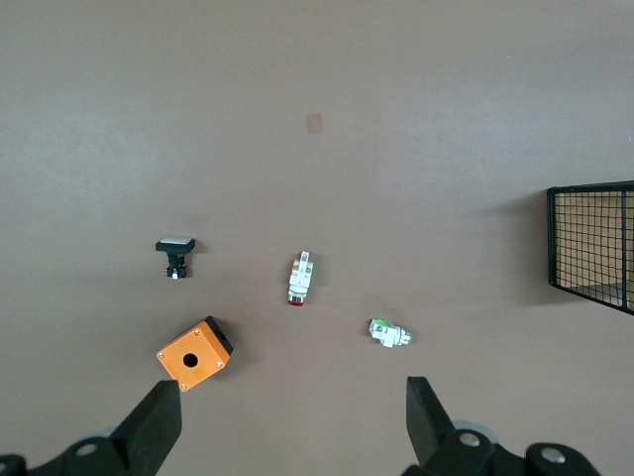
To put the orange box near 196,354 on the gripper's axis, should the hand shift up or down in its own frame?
Down
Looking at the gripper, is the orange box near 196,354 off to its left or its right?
Left
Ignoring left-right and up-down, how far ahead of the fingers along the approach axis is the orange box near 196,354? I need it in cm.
38.6 centimetres
